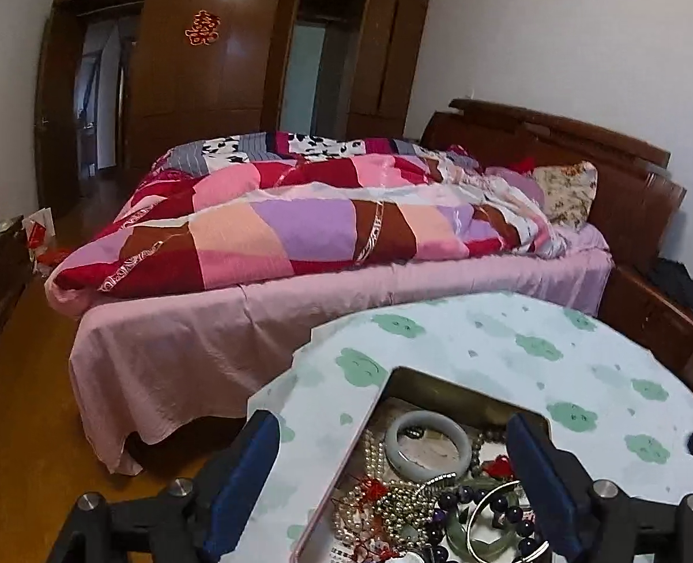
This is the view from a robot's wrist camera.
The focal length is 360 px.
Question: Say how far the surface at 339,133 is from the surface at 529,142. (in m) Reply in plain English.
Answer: From the surface at 339,133 to the surface at 529,142 it is 1.812m.

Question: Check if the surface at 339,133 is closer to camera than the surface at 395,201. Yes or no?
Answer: no

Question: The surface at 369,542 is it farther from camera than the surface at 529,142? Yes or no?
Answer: no

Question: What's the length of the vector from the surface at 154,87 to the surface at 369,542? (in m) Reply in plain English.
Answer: The distance from the surface at 154,87 to the surface at 369,542 is 3.284m.

